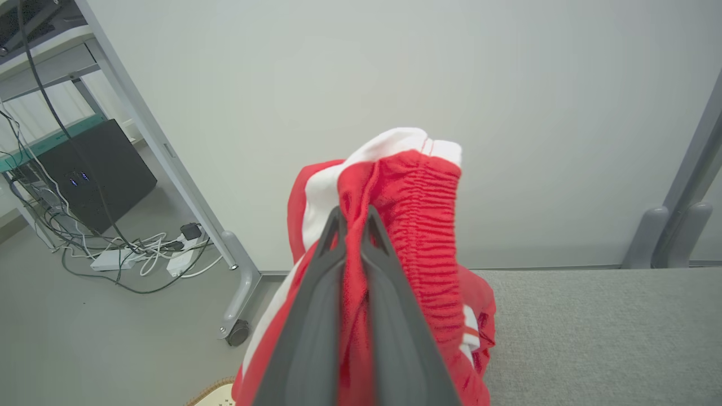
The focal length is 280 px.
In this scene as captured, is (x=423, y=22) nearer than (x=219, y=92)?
Yes

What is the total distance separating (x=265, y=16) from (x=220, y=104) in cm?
20.7

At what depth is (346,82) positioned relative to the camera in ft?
1.58

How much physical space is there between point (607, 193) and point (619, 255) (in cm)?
17.7

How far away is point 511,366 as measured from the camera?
0.25 m

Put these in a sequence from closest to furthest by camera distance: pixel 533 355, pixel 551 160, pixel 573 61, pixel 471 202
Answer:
pixel 533 355 < pixel 573 61 < pixel 551 160 < pixel 471 202

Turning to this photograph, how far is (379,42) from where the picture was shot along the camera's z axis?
1.427 ft

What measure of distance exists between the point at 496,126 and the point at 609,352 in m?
0.35

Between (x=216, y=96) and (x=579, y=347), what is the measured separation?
2.205 feet

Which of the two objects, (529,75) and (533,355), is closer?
(533,355)

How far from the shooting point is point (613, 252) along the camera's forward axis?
0.56 m

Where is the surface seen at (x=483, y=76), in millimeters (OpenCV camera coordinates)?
(193, -184, 430)

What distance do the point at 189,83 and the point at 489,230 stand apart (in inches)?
27.30

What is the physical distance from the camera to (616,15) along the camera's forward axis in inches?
13.67

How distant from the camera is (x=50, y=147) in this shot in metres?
1.03

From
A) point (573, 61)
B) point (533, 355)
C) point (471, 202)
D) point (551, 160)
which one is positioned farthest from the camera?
point (471, 202)

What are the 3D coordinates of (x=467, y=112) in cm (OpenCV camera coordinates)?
(18.1, -13.8, 46.8)

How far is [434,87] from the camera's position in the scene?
0.46m

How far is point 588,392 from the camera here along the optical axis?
0.22 metres

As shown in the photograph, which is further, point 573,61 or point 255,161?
point 255,161

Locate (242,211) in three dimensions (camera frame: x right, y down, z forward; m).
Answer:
(-0.292, 0.045, 0.688)

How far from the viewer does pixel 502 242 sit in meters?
0.61

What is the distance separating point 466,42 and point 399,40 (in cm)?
9.9
